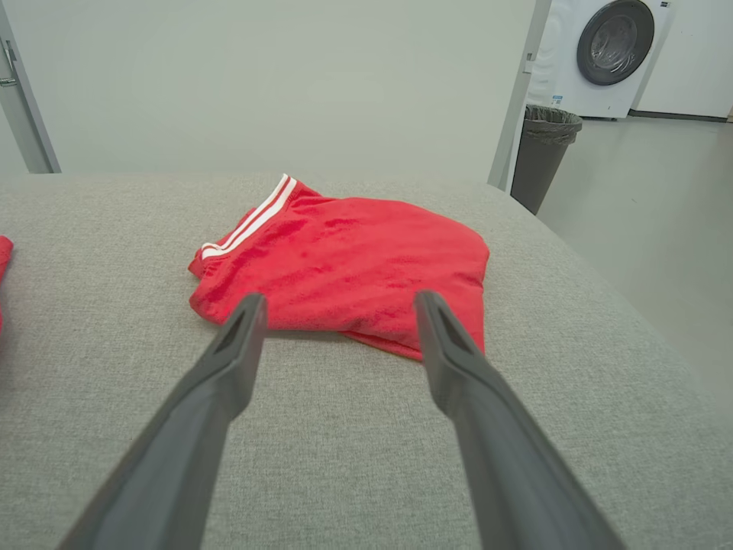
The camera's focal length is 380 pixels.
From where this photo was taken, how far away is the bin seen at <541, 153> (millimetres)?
1282 millimetres

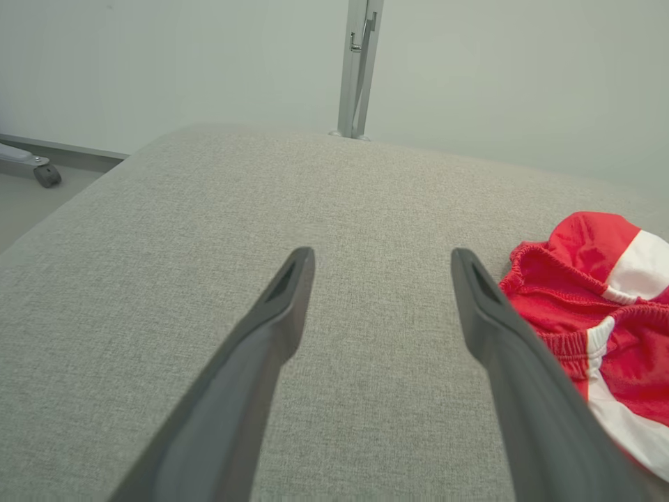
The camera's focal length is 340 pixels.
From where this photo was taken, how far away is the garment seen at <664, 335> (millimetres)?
182 millimetres

